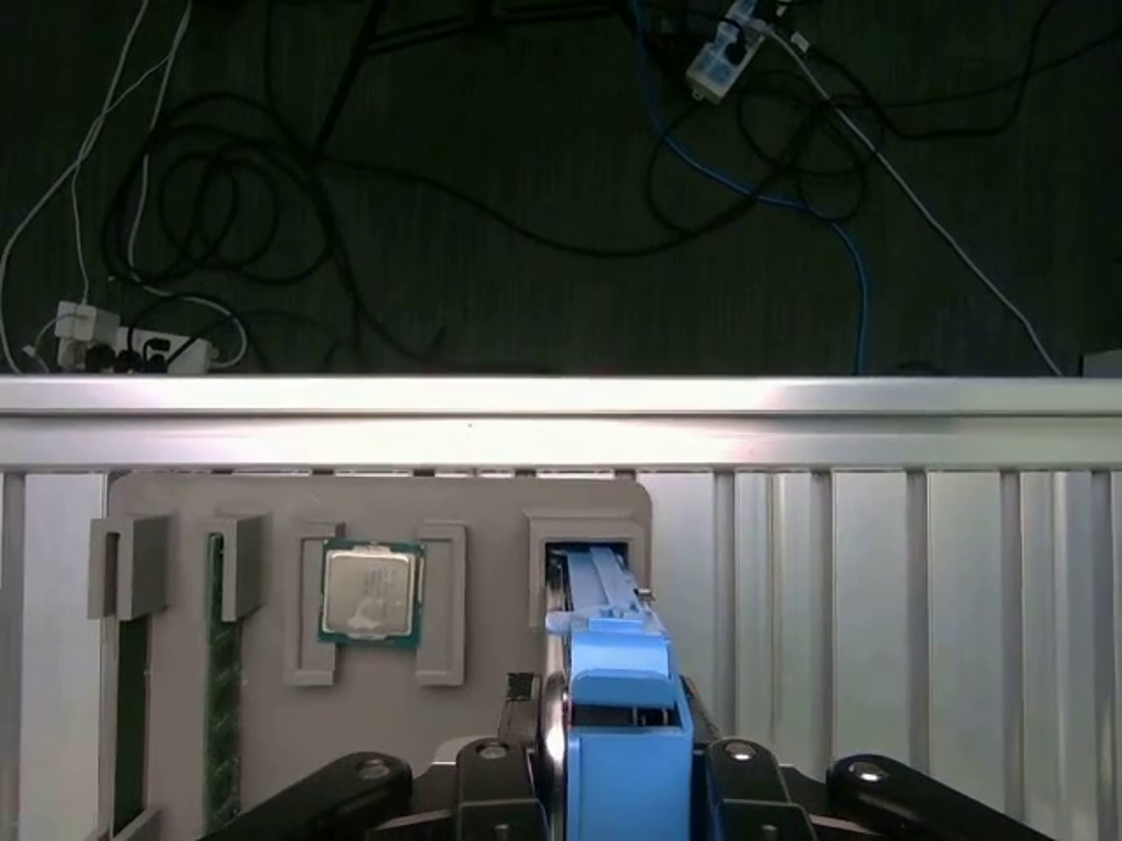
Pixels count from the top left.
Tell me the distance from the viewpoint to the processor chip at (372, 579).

24.7 centimeters

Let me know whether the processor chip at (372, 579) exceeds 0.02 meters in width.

yes

